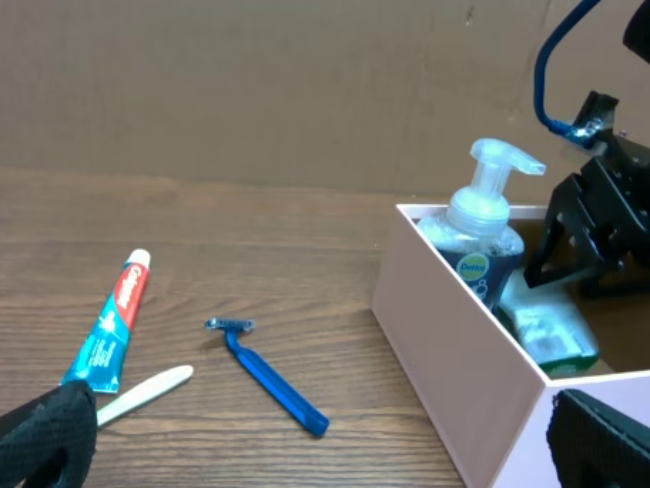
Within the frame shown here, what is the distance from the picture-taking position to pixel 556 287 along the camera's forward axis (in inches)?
14.82

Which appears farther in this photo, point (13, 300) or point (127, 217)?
point (127, 217)

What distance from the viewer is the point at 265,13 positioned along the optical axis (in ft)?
1.668

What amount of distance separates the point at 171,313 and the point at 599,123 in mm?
350

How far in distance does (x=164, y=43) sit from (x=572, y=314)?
1.603ft

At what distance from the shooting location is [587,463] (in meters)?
0.082

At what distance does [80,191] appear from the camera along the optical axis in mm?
525

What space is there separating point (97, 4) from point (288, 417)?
45.9 centimetres

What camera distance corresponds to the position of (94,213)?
0.488 m

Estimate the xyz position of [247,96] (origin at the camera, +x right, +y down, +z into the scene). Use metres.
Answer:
(-0.093, -0.177, 0.554)

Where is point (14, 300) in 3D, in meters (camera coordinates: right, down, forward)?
(-0.240, 0.043, 0.356)

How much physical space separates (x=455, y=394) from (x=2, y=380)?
0.284 meters

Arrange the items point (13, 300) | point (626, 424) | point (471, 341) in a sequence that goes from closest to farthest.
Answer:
point (626, 424), point (471, 341), point (13, 300)

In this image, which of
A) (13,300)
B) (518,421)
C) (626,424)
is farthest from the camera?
(13,300)

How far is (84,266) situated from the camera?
40.4 centimetres

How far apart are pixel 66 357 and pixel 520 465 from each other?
11.50 inches

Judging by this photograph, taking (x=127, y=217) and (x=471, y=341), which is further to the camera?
(x=127, y=217)

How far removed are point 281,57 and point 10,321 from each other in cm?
38.3

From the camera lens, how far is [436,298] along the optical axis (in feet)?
0.998

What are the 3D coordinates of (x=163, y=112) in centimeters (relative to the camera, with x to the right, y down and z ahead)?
(-19.2, -15.7, 54.9)

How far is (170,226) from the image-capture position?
48.7 centimetres

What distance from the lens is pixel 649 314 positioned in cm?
35.3
